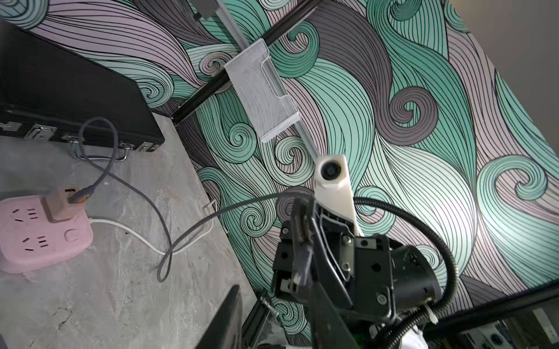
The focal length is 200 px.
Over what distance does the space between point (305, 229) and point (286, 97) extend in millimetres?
572

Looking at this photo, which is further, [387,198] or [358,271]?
[387,198]

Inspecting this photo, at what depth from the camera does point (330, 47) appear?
65.7 centimetres

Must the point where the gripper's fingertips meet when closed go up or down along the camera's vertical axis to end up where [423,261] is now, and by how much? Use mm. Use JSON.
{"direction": "down", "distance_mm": 31}

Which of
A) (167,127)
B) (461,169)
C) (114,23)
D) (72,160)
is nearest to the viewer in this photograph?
(72,160)

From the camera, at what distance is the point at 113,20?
444 millimetres

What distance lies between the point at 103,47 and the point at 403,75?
32.64 inches

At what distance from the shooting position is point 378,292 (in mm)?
143

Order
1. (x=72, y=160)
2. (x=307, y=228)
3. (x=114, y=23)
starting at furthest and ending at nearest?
(x=114, y=23) → (x=72, y=160) → (x=307, y=228)

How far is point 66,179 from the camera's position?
366mm

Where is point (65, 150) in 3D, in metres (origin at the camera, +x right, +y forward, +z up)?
(-0.417, 0.387, 0.053)

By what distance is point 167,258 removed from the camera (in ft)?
1.52

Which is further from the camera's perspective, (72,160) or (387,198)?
(387,198)

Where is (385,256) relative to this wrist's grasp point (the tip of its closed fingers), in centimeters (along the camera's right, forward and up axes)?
(8.8, 6.3, -0.8)

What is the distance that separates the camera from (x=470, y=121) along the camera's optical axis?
22.36 inches

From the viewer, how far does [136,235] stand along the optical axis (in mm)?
423

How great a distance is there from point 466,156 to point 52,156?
1.00 meters

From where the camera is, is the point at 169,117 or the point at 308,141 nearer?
the point at 308,141

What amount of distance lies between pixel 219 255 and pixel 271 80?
546 mm

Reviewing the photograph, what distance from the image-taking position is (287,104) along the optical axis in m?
0.62

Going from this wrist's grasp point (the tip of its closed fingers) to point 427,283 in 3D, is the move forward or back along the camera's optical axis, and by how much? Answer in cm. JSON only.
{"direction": "forward", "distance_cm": 9.7}

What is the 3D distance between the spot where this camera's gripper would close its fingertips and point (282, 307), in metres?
0.74

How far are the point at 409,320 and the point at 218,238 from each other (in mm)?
563

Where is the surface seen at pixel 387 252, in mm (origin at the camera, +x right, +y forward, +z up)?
(91, 159, -57)

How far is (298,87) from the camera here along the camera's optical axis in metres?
0.69

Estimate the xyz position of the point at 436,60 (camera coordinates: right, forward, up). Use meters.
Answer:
(0.482, 0.585, 0.331)

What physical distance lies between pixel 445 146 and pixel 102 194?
2.935ft
